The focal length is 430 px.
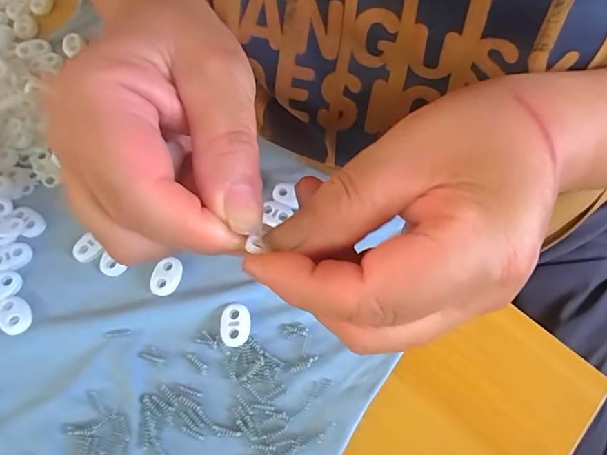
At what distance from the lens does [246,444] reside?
0.678 feet

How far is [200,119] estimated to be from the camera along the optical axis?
0.141m

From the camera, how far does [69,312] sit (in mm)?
240

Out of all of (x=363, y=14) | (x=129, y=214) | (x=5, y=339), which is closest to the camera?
(x=129, y=214)

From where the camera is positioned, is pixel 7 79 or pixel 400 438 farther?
pixel 7 79

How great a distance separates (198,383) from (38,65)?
252mm

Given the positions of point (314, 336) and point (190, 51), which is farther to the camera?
point (314, 336)

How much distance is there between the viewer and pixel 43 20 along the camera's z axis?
34.3cm

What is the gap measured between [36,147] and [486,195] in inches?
10.89

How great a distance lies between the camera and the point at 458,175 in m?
0.124

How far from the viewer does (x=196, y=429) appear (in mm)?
211

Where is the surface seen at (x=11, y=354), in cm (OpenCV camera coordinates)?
(-15.3, 6.6, 23.4)

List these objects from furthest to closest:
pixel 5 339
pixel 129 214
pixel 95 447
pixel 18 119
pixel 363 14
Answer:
pixel 18 119 → pixel 5 339 → pixel 95 447 → pixel 363 14 → pixel 129 214

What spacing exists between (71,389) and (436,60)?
0.775ft

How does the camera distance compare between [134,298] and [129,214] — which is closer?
[129,214]

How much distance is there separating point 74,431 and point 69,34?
0.272 metres

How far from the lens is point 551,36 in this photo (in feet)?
0.527

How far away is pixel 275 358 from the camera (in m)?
0.222

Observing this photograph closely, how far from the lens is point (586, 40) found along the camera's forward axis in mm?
163

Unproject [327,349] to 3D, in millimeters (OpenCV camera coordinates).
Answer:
(13, 63, 224)

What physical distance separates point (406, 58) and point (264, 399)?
6.95 inches

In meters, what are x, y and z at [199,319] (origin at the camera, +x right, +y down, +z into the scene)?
(-0.055, 0.049, 0.233)

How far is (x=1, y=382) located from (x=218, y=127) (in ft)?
0.625
